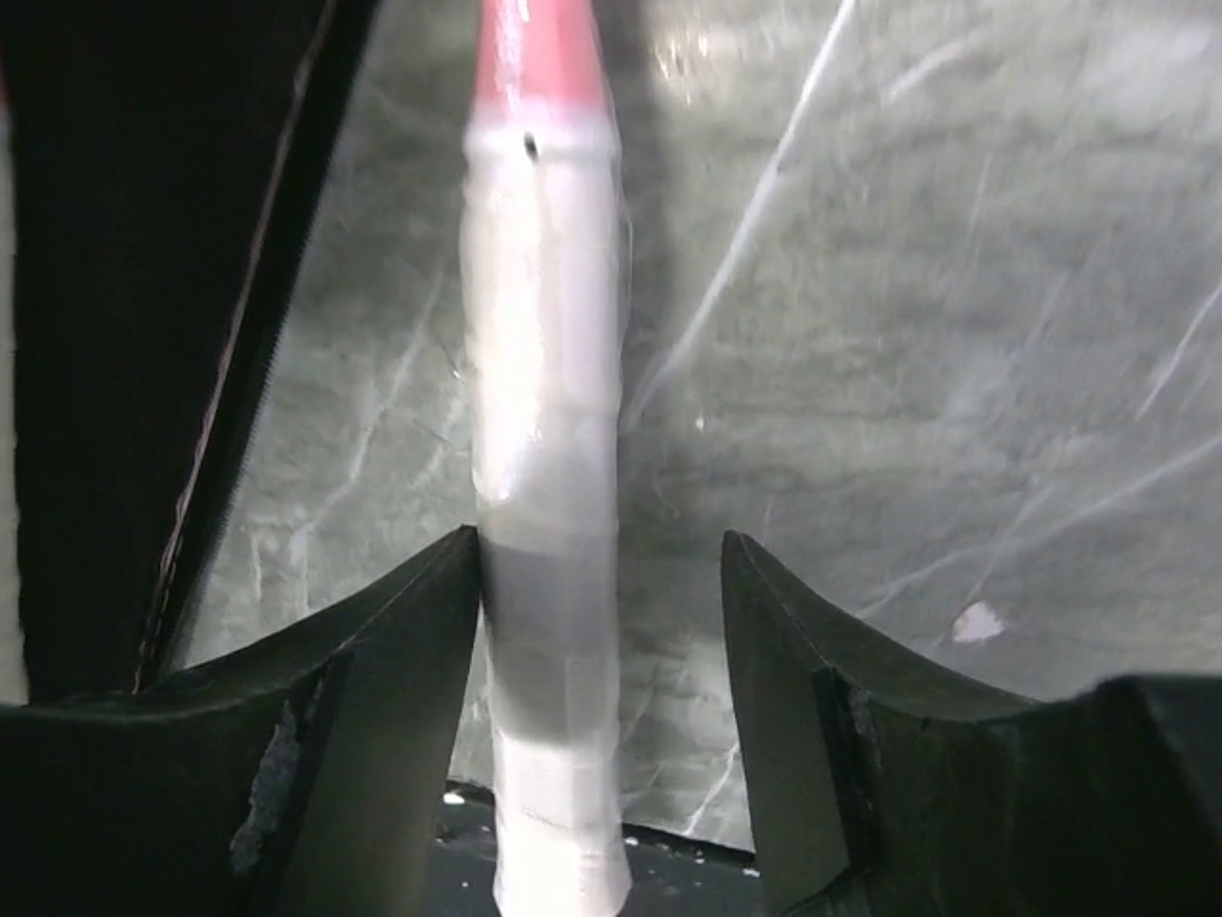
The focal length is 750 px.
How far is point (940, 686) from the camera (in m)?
0.074
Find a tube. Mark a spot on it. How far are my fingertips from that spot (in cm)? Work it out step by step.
Where the fingertips would meet: pixel (599, 548), depth ≈ 14.9 cm
Tube: pixel (541, 220), depth ≈ 11.7 cm
Ahead = object depth − fingertip depth = 11.7 − 14.9 = -3.2 cm
Right of the fingertips ≈ -0.8 cm
Down from the fingertips ≈ -5.5 cm
Total distance = √(ahead² + right² + down²) = √((-3.2)² + (-0.8)² + (-5.5)²) = 6.4 cm
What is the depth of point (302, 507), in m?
0.182
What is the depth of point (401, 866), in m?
0.100
